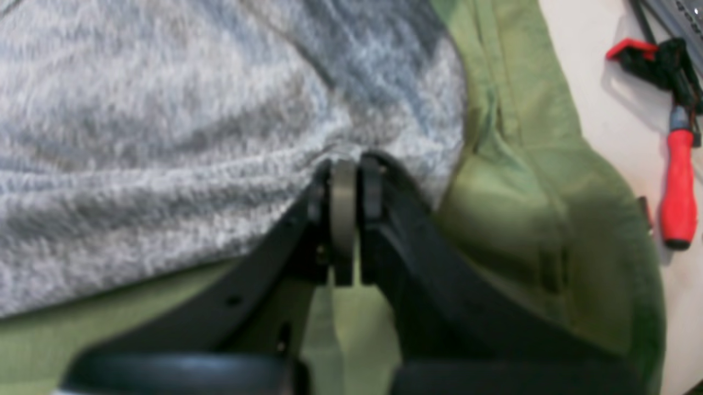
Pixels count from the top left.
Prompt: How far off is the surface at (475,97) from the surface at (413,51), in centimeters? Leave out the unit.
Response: 4.8

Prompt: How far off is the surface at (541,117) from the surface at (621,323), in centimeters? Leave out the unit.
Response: 12.6

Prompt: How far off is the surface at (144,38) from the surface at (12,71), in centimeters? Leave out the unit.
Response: 7.3

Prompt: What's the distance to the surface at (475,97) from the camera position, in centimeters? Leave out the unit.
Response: 18.6

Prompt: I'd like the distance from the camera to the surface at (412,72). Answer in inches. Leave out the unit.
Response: 7.2

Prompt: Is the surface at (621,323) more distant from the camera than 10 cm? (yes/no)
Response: yes

